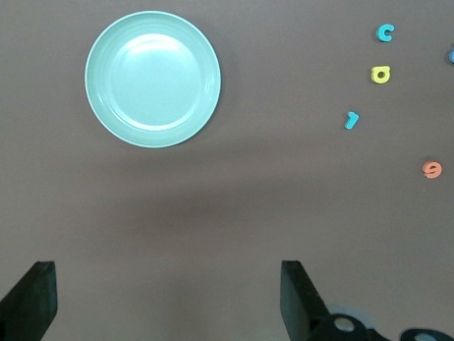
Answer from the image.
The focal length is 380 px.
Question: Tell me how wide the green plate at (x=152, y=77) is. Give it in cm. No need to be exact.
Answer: about 20 centimeters

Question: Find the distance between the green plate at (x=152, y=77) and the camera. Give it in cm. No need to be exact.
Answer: about 57 centimeters

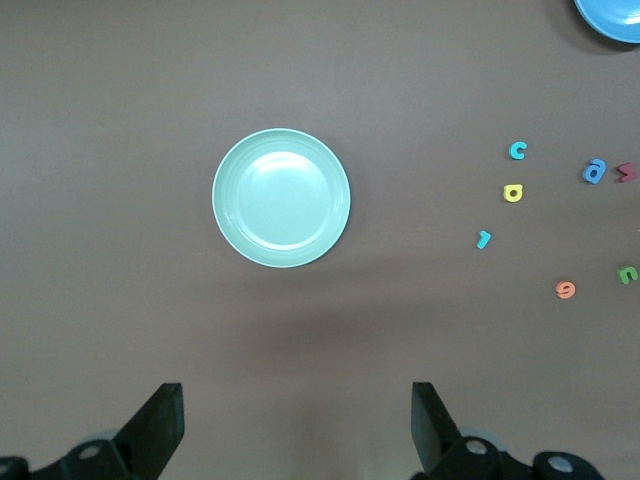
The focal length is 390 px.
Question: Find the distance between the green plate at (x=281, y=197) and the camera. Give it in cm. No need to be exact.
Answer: about 57 centimeters

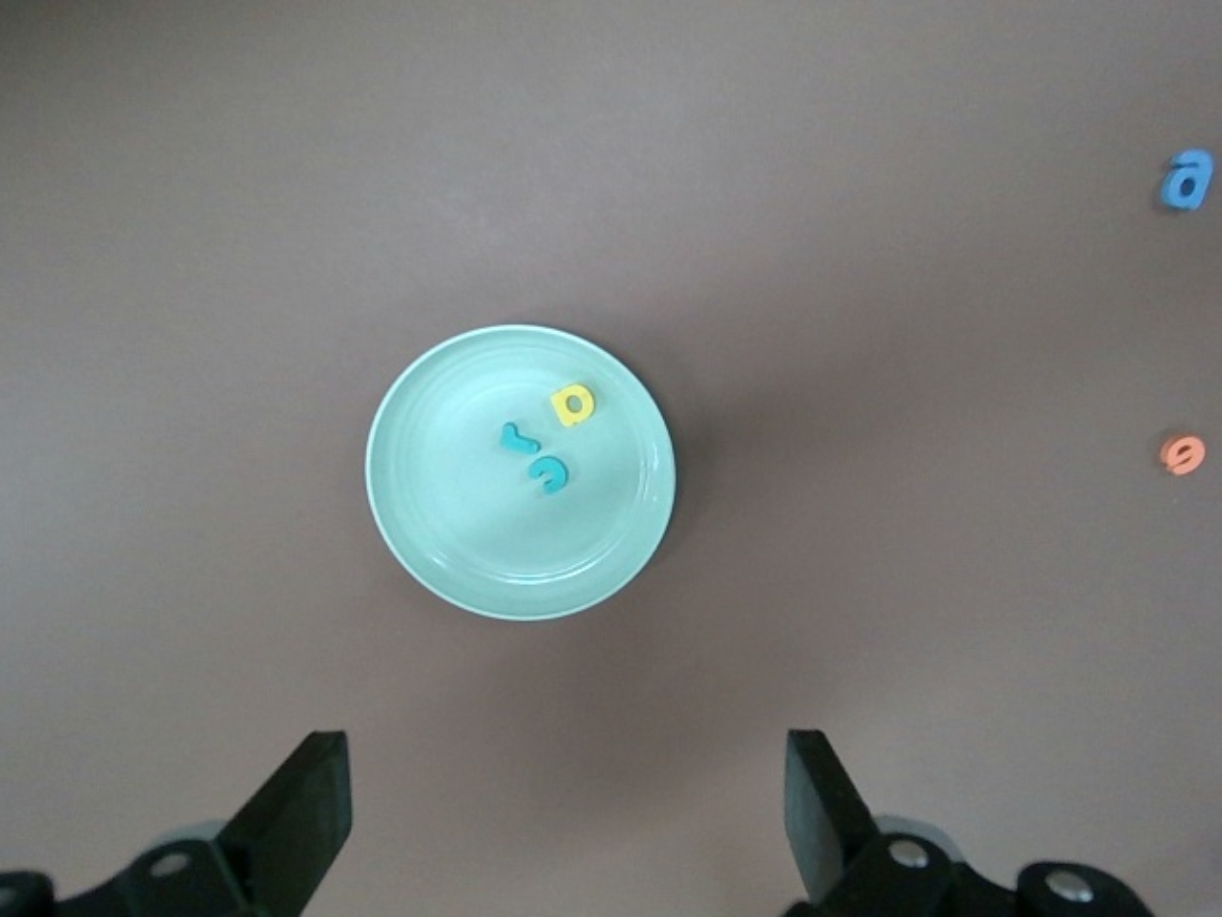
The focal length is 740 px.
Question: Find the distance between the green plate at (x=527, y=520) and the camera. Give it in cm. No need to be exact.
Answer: about 50 centimeters

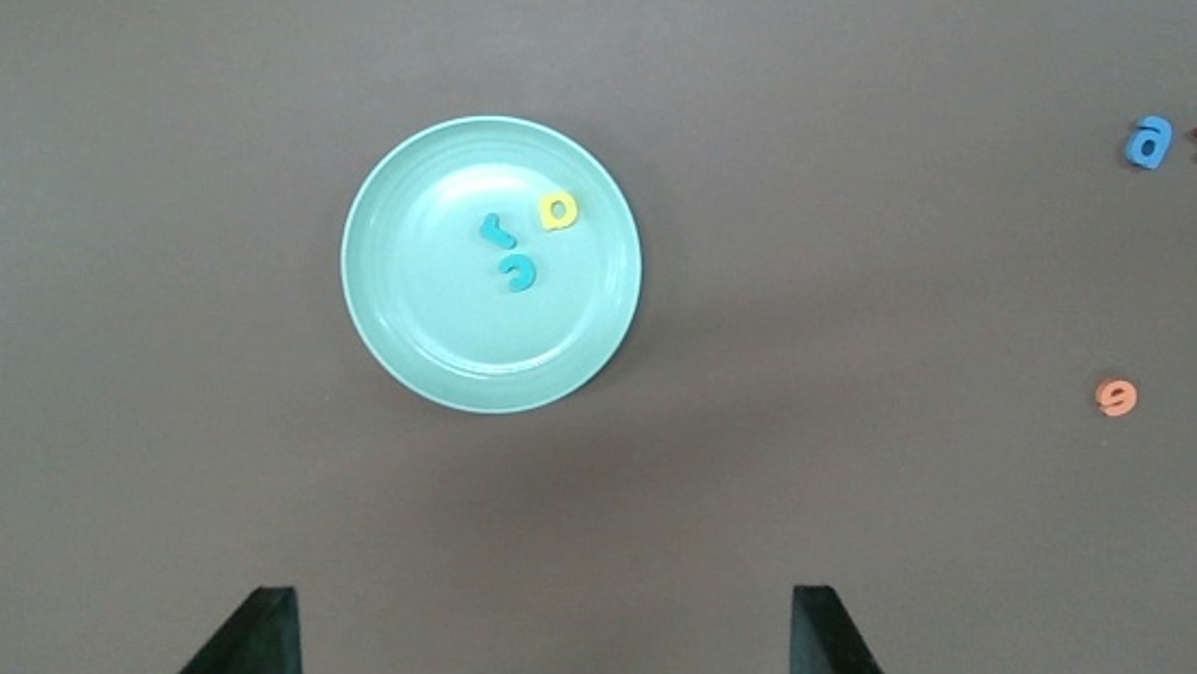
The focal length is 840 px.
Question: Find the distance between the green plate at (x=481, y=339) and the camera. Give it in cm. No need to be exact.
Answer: about 57 centimeters

